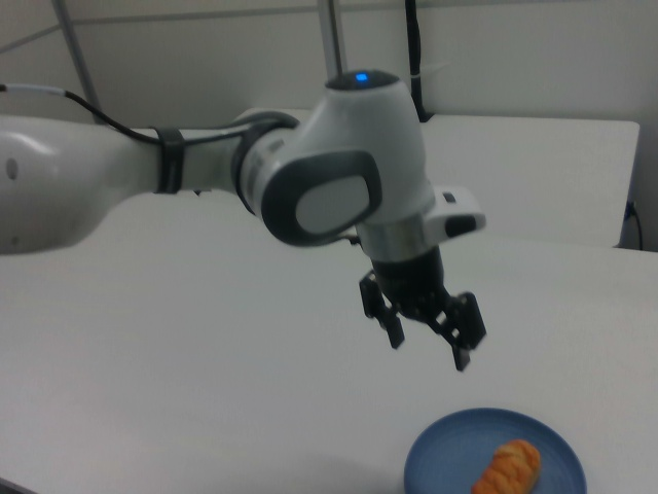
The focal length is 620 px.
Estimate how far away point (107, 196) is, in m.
0.517
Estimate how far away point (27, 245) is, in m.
0.472
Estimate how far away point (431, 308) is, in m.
0.679
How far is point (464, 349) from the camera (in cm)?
69.2
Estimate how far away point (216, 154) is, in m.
0.626
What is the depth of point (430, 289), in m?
0.658
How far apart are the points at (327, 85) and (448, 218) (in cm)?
17.6
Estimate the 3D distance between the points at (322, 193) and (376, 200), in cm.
5.9
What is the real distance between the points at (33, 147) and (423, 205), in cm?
34.4
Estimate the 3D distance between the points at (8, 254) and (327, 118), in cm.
28.1
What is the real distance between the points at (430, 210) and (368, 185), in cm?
8.7
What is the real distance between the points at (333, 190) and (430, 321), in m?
0.219
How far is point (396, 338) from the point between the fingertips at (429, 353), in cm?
4.5
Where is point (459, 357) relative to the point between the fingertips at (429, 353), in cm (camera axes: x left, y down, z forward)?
-2.6, -0.3, -4.7
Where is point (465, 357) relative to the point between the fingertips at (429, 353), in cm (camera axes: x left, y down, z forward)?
-3.2, -0.4, -5.1
